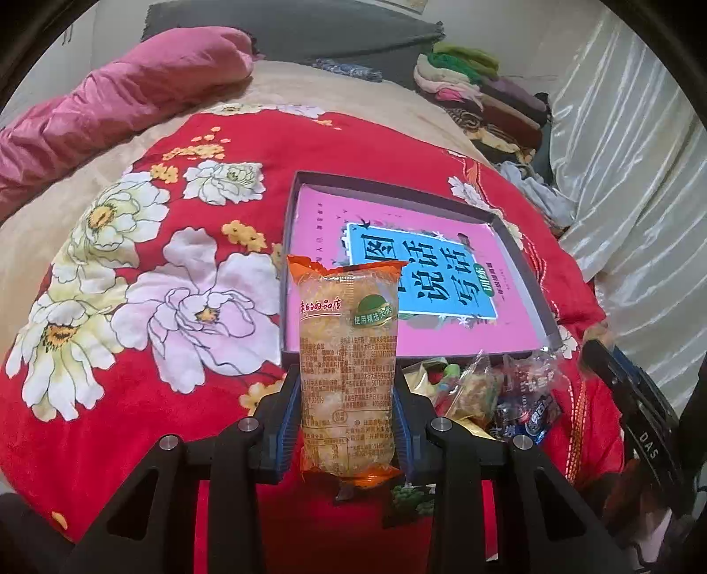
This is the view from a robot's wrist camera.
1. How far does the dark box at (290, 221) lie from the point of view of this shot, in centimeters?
Depth: 25.1 centimeters.
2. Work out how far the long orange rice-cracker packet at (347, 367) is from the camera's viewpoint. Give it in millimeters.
Depth: 99 millimeters.
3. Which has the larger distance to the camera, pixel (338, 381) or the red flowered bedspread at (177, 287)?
The red flowered bedspread at (177, 287) is deeper.
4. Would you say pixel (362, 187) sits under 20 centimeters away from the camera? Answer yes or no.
no
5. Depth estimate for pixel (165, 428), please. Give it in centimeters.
Its depth is about 13.7 centimeters.
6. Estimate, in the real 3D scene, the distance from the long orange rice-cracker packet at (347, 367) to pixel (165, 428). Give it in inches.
roughly 5.6 inches
